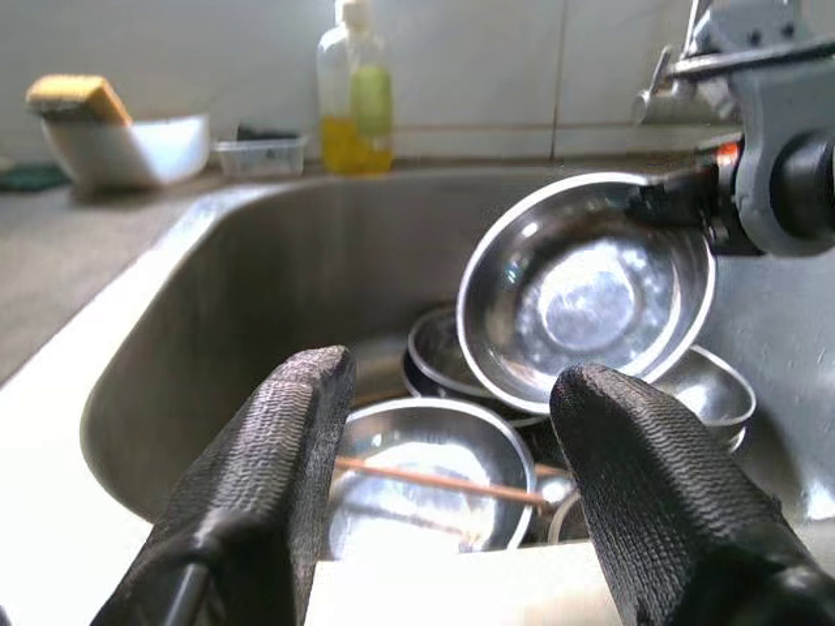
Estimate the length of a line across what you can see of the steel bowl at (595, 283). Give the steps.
Actual size: about 16.0 cm
Edges: (458, 325), (708, 250)
Size in the image = sqrt((708 - 458)^2 + (325 - 250)^2) = 261 px
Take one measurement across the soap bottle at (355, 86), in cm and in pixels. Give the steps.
Actual size: about 6.7 cm
Edges: (318, 88), (390, 85)
Size in the image = sqrt((390 - 318)^2 + (88 - 85)^2) = 72 px
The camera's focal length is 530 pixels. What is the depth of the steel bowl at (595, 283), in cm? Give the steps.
Distance = focal length * actual size / size in the image = 530 * 16.0 / 261 = 32.5 cm
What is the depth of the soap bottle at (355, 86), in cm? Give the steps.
Distance = focal length * actual size / size in the image = 530 * 6.7 / 72 = 49.3 cm
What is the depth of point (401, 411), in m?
0.428
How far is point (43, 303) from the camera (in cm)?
25.0
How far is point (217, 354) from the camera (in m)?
0.333
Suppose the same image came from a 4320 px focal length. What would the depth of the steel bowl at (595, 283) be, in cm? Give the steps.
Distance = focal length * actual size / size in the image = 4320 * 16.0 / 261 = 264.8 cm
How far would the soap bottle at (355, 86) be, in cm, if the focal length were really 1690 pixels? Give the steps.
Distance = focal length * actual size / size in the image = 1690 * 6.7 / 72 = 157.3 cm
